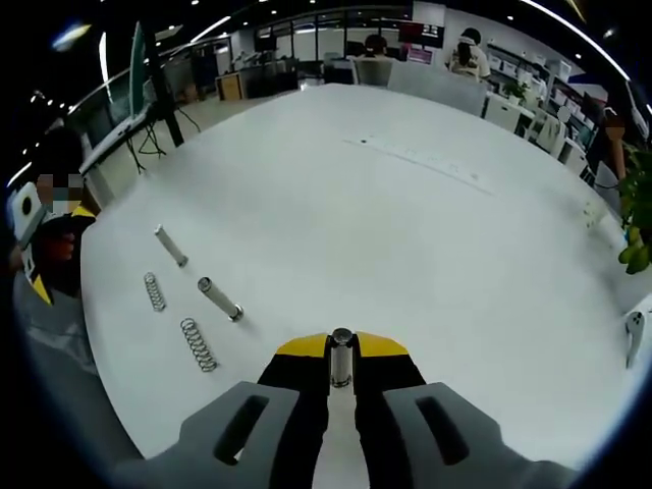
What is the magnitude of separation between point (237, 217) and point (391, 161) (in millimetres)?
258

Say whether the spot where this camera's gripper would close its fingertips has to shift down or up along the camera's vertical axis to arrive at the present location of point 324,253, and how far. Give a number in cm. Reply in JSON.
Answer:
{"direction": "up", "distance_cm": 5.0}

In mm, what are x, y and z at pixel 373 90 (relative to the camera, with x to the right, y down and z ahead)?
(175, -679, 788)

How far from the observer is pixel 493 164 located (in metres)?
0.36

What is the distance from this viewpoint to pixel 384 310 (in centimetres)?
17.8

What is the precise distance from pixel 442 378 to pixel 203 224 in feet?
1.05

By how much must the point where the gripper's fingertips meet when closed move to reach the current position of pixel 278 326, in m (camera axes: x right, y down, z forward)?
(-0.051, 0.011, 0.044)

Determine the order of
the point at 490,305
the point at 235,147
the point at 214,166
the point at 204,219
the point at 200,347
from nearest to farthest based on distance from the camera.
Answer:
the point at 200,347, the point at 490,305, the point at 204,219, the point at 214,166, the point at 235,147

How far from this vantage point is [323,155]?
356 mm

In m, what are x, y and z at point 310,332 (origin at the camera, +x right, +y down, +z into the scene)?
(-0.020, 0.075, 0.167)

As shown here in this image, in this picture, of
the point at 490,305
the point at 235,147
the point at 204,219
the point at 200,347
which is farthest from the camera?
the point at 235,147

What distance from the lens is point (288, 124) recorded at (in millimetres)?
472

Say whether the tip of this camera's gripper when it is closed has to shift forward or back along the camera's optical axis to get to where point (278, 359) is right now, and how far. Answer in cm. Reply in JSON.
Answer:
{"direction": "back", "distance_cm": 4.5}

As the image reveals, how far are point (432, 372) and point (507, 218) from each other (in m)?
0.26

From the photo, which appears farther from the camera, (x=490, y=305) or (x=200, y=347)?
(x=490, y=305)

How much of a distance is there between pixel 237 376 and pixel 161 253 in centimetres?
19.9

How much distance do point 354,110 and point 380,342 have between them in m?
0.62

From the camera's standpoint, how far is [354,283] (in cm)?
19.6

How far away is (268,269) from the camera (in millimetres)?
208

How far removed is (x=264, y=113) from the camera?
561mm

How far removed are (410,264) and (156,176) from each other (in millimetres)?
554

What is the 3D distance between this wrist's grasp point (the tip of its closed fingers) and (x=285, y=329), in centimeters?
6.3

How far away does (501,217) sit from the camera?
0.25m

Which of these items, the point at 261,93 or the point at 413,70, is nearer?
the point at 413,70

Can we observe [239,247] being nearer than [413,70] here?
Yes

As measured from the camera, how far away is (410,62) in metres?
0.73

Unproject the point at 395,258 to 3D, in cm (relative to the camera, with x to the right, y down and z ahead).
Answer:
(6.2, 1.7, 21.4)
